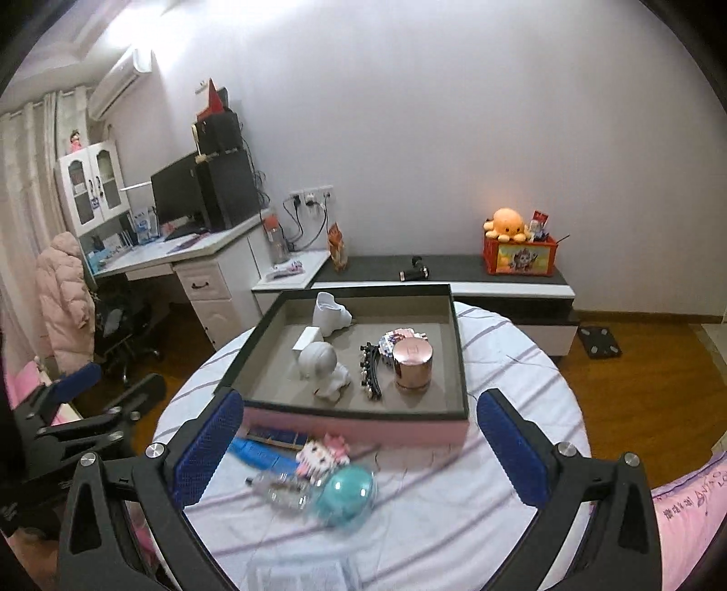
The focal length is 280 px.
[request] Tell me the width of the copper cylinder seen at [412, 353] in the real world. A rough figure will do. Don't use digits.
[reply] four centimetres
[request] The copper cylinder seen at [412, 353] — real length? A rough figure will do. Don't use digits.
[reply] six centimetres
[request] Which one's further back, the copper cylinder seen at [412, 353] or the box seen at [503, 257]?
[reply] the box
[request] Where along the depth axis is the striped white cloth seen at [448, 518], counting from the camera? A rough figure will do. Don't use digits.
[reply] nineteen centimetres
